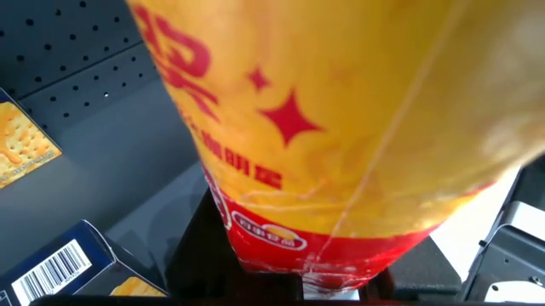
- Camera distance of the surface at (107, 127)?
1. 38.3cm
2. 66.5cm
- 1
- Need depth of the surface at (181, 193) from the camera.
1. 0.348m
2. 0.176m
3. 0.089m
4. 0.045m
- 1
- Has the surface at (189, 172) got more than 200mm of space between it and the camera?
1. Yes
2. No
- 1
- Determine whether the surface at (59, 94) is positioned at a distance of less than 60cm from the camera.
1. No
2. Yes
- 2
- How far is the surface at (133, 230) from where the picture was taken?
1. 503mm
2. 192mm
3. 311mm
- 3
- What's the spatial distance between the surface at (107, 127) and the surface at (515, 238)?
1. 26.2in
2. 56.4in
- 1
